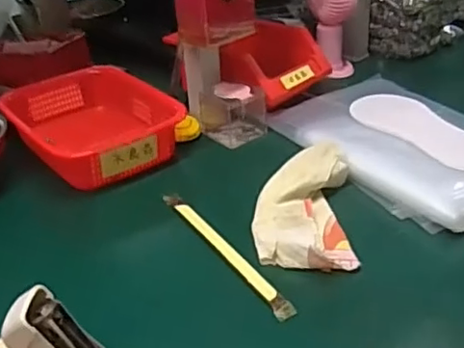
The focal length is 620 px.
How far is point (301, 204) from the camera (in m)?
0.56
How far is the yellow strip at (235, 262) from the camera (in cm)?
53.5
